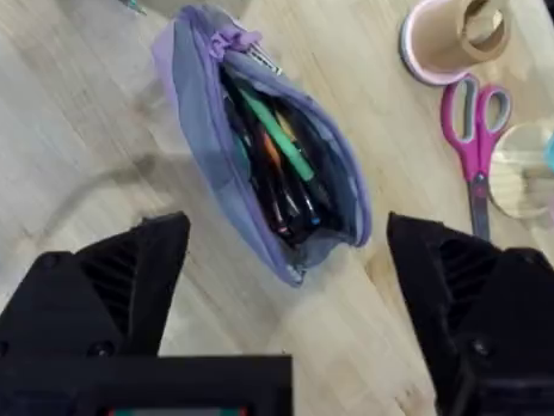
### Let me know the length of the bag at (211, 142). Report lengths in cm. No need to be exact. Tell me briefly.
21 centimetres or so.

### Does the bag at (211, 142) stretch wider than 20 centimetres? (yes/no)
No.

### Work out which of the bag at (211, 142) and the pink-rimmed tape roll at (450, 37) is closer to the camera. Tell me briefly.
The bag is closer to the camera.

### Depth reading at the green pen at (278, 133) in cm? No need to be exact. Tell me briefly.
Close to 34 centimetres.

